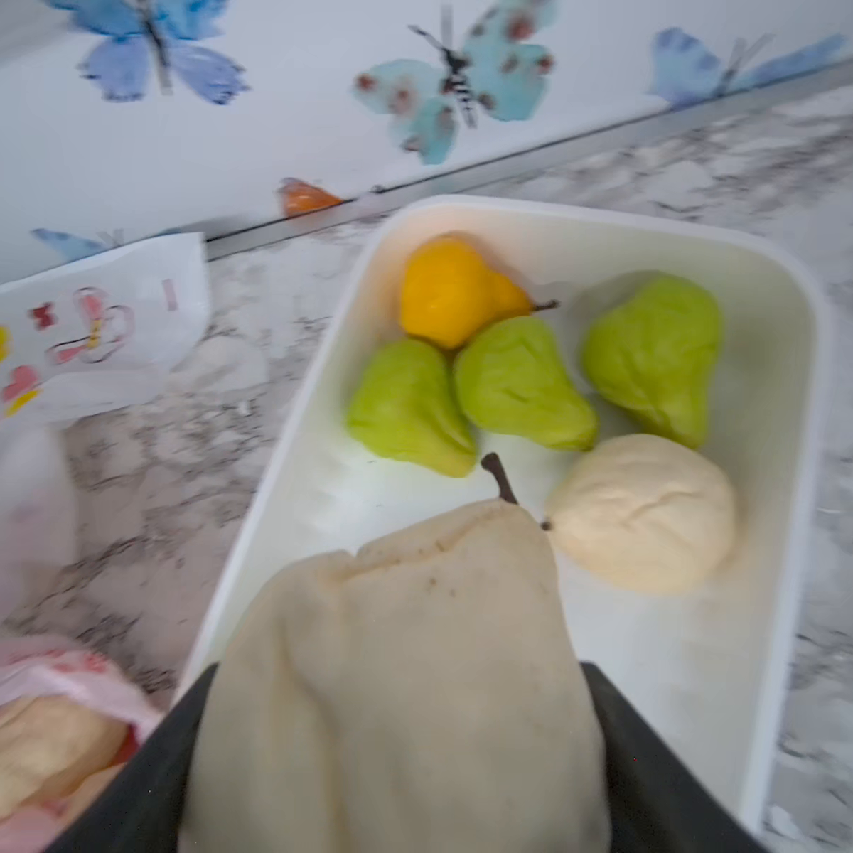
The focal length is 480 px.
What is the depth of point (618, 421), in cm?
28.3
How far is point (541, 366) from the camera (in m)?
0.26
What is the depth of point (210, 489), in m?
0.36
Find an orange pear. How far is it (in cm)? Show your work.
Location: (448, 292)
Edges: (398, 318), (495, 268)
Apparent span = sqrt((495 - 398)^2 + (318 - 268)^2) = 109 px
Real span ≈ 6.5 cm
Depth = focal length * real span / apparent span = 480 * 6.5 / 109 = 28.6 cm
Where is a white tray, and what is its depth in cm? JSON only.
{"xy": [796, 354], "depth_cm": 23.3}
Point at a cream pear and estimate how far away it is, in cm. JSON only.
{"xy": [405, 591], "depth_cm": 8.0}
